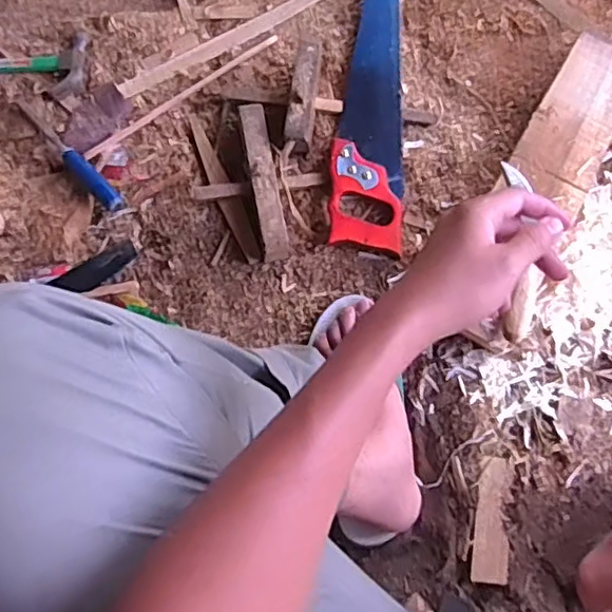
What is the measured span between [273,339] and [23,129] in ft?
1.422

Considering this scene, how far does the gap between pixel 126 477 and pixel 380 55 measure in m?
0.609

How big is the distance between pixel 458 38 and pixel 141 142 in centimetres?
43.5

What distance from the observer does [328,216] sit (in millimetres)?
797

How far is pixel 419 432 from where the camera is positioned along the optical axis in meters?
0.745

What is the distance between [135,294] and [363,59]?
40.7cm

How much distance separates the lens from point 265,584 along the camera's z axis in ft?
1.167

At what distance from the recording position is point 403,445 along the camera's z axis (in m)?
0.680

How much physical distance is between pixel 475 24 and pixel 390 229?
1.014 feet

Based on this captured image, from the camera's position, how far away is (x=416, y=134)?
2.590 feet

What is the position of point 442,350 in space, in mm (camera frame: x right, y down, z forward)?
(161, 47, 746)

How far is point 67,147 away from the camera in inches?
33.02

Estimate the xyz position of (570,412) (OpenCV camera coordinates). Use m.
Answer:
(0.295, 0.113, 0.712)

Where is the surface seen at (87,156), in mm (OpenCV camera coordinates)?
(-274, -195, 831)

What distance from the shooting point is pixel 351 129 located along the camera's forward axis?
2.581 ft

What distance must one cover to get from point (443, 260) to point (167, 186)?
499 millimetres

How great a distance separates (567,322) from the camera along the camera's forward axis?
711 mm

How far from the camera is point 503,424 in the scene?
72.0 cm
